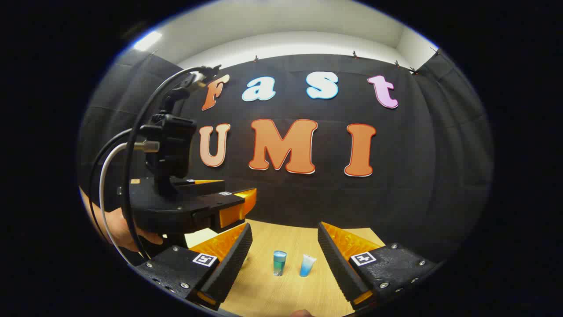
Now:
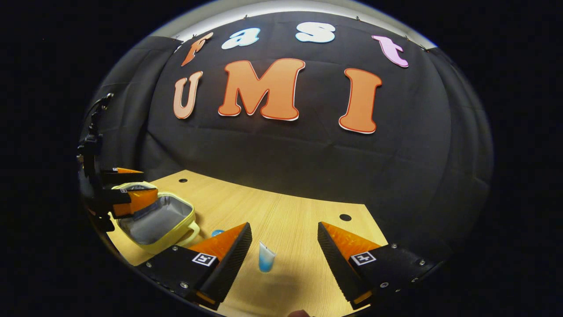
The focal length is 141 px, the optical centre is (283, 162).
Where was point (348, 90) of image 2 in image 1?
[350, 144]
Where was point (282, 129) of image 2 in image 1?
[302, 179]
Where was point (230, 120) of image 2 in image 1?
[259, 173]
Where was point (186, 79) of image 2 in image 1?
[212, 128]
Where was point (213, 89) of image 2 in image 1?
[240, 142]
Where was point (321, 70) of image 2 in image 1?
[329, 127]
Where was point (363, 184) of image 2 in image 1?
[367, 213]
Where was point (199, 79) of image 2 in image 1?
[227, 132]
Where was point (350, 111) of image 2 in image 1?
[352, 161]
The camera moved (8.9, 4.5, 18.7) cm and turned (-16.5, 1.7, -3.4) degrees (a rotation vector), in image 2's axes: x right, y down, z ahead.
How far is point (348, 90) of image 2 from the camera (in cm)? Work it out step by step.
Match in image 1: (350, 144)
Lens distortion: too large to triangulate
Estimated depth ≈ 45.0 cm
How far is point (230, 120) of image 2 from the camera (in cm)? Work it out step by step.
Match in image 1: (259, 173)
Lens distortion: too large to triangulate
Estimated depth ≈ 58.2 cm
